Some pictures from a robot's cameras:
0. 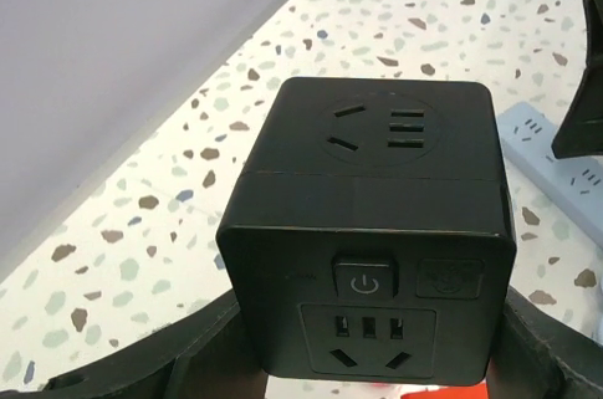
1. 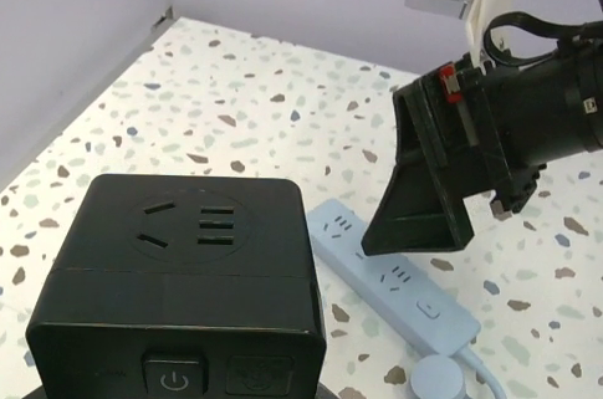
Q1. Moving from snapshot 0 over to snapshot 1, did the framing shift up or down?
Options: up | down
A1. up

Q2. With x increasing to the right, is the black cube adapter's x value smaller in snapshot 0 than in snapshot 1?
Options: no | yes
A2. no

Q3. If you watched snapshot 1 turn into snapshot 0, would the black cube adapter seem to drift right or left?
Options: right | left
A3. right

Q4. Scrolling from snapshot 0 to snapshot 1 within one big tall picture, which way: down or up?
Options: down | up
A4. up

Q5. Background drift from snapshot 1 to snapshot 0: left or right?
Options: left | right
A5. right

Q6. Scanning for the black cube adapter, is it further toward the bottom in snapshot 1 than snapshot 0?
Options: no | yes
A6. yes

